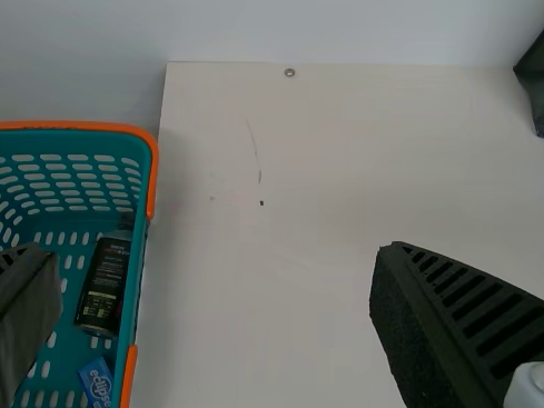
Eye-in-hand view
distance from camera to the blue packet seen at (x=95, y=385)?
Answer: 502 mm.
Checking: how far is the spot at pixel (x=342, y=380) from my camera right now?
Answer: 414 mm.
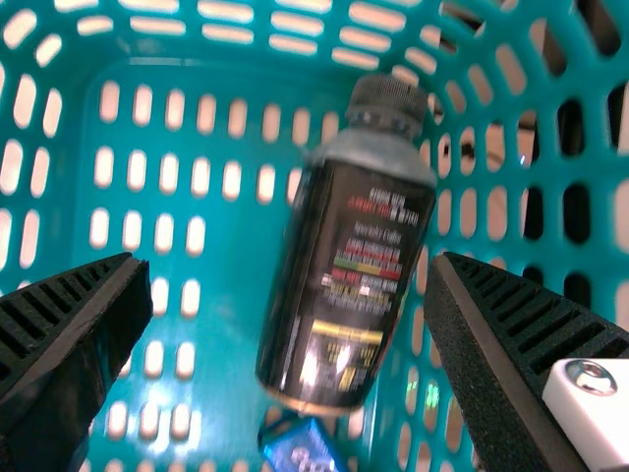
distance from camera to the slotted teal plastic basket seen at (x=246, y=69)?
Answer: 227 mm.
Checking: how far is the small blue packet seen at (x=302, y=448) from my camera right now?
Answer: 221 mm.
